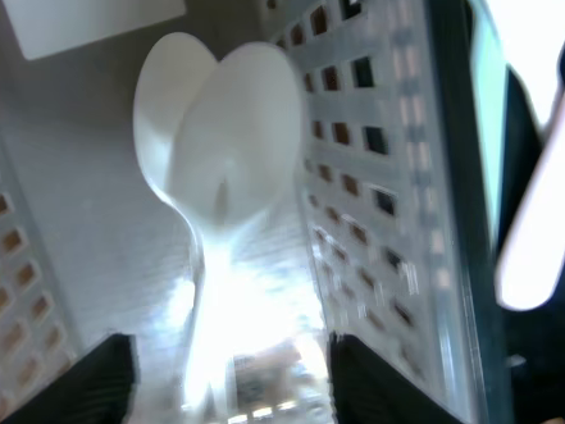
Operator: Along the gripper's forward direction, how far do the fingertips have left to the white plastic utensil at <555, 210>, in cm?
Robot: 7.6 cm
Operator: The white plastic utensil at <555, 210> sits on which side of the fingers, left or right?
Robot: Right
